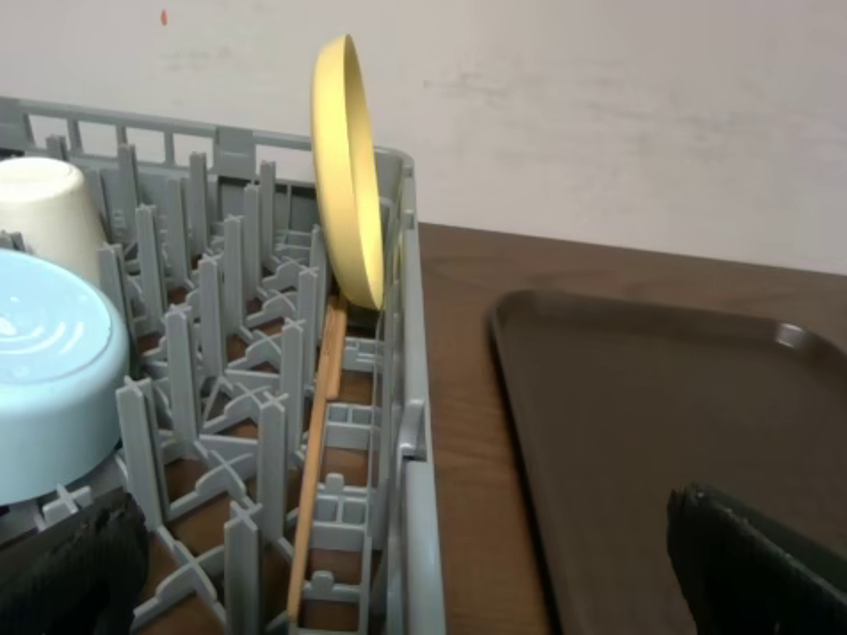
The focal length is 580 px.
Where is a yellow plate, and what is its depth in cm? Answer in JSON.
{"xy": [342, 125], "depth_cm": 31.5}
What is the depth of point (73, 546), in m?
0.079
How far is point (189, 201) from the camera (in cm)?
48.7
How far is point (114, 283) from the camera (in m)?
0.312
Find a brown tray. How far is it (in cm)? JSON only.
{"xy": [669, 397], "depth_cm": 41.3}
